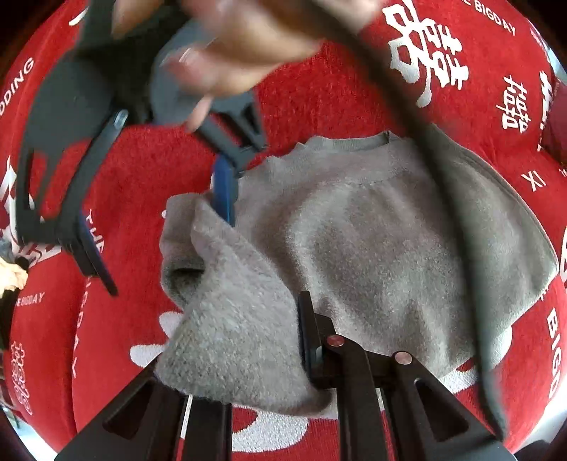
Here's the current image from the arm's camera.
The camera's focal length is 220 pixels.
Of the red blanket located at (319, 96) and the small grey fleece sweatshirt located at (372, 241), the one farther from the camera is the red blanket.
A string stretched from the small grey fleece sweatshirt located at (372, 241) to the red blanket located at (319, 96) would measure 18.7cm.
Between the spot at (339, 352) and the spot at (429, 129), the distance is 34.7cm.
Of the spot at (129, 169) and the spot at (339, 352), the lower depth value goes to the spot at (339, 352).
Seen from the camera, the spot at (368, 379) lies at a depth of 5.5cm.
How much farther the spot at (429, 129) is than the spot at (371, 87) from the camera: 3.6cm.
